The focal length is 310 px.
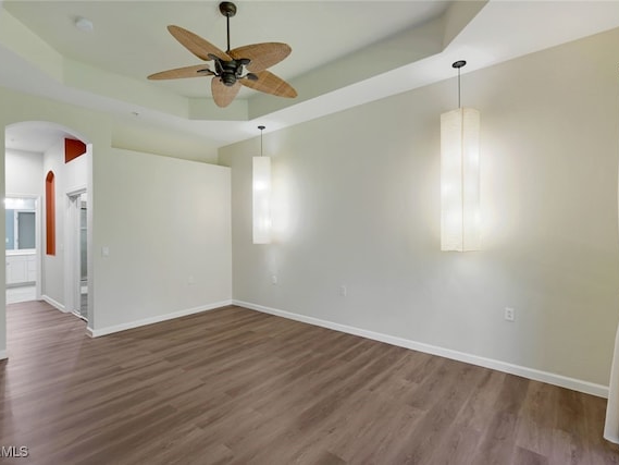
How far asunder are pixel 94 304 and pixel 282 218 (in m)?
2.77

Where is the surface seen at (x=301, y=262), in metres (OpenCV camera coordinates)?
(-0.12, 0.45, 4.53)

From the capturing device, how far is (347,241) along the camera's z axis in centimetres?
404

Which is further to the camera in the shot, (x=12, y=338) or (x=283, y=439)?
(x=12, y=338)

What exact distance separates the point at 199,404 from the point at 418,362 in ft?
7.00

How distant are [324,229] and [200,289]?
2.42 meters

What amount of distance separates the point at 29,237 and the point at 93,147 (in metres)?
6.25

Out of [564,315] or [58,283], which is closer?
[564,315]

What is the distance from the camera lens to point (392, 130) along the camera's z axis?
362cm

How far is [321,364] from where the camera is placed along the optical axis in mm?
3124

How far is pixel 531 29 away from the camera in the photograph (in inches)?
96.2

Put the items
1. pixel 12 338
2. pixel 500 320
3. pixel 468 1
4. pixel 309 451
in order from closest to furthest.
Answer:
pixel 309 451 → pixel 468 1 → pixel 500 320 → pixel 12 338

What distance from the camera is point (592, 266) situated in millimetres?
2562

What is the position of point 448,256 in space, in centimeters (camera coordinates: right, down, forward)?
(146, 25, 325)

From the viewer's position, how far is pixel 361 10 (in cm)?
264

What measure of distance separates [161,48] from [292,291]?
343 centimetres

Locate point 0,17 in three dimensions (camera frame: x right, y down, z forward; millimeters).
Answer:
(-2551, -1768, 2449)

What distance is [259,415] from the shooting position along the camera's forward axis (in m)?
2.26

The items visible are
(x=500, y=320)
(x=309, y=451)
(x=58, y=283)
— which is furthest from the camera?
(x=58, y=283)

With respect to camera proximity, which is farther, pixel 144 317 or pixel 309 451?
pixel 144 317

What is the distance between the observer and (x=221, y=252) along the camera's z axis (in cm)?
543

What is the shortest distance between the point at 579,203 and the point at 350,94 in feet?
7.98

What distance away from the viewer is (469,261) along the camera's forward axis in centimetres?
312
